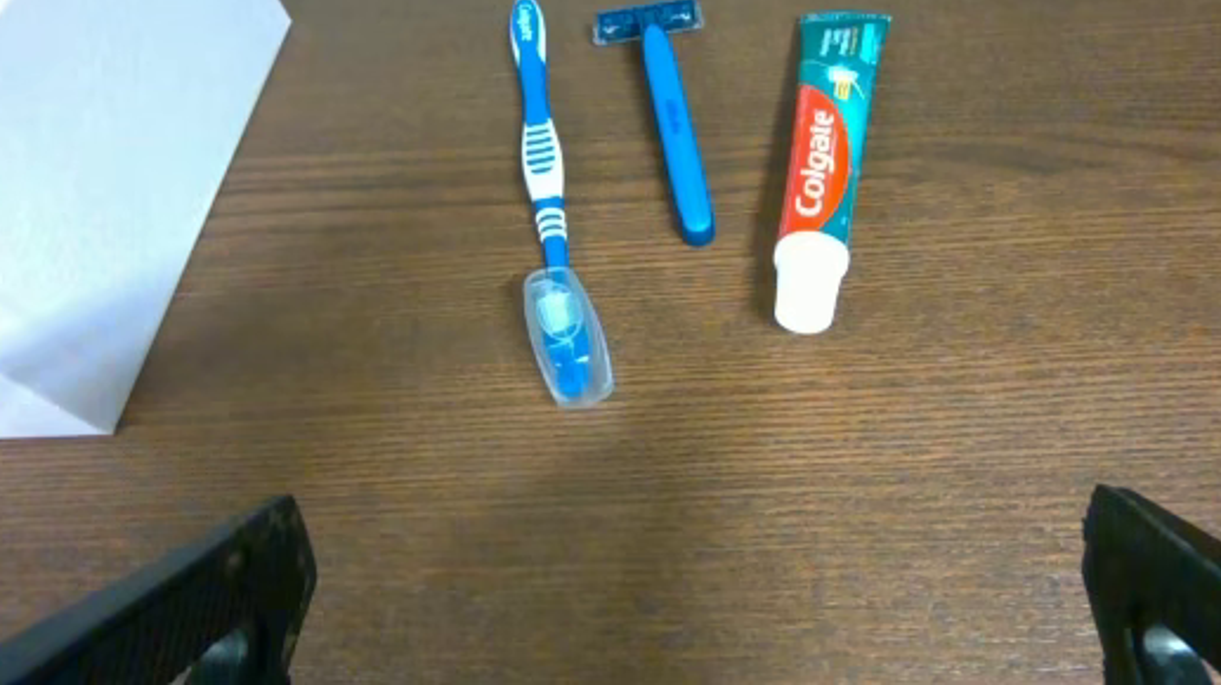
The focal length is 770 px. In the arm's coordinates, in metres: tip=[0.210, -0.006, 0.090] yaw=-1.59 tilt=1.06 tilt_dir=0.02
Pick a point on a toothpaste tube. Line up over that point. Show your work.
Toothpaste tube: pixel (841, 34)
Going straight down, the gripper lands at: (703, 665)
Gap right in the picture ≈ 0.053 m
Gap up in the picture ≈ 0.206 m
Picture right, in the arm's axes = (cos(yaw), sin(yaw)) = (cos(-1.59), sin(-1.59)) = (-0.019, -1.000)
Picture up, in the arm's axes = (-sin(yaw), cos(yaw)) = (1.000, -0.019)
Move = gap right × picture right + gap up × picture up = 0.053 × (-0.019, -1.000) + 0.206 × (1.000, -0.019) = (0.205, -0.057) m
New position = tip + move = (0.210, -0.006) + (0.205, -0.057) = (0.415, -0.063) m
Distance to move = √(0.205² + (-0.057)²) = 0.213 m
Already lined up (within 0.02 m)? 0.213 ≥ 0.02, so no
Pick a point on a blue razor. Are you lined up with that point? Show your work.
Blue razor: pixel (643, 22)
Going straight down, the gripper lands at: (703, 665)
Gap right in the picture ≈ -0.021 m
Gap up in the picture ≈ 0.224 m
Picture right, in the arm's axes = (cos(yaw), sin(yaw)) = (cos(-1.59), sin(-1.59)) = (-0.019, -1.000)
Picture up, in the arm's axes = (-sin(yaw), cos(yaw)) = (1.000, -0.019)
Move = gap right × picture right + gap up × picture up = -0.021 × (-0.019, -1.000) + 0.224 × (1.000, -0.019) = (0.224, 0.017) m
New position = tip + move = (0.210, -0.006) + (0.224, 0.017) = (0.434, 0.011) m
Distance to move = √(0.224² + 0.017²) = 0.225 m
Lined up (within 0.02 m)? 0.225 ≥ 0.02, so no
